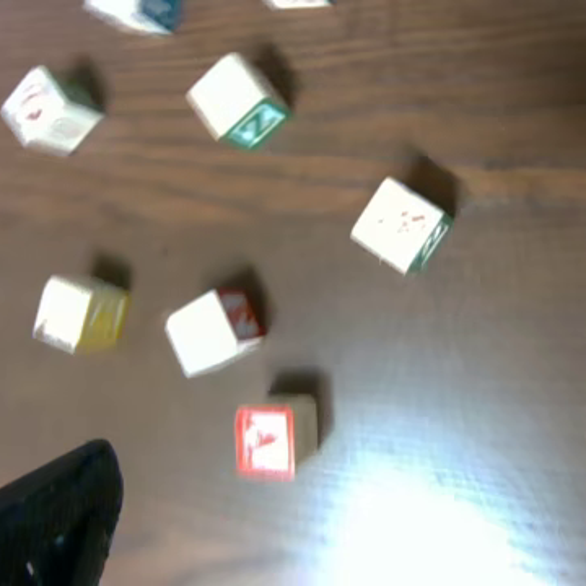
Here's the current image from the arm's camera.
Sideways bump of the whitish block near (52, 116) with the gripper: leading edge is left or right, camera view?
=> Left
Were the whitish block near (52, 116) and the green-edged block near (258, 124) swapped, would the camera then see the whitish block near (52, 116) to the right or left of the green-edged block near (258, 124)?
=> Right
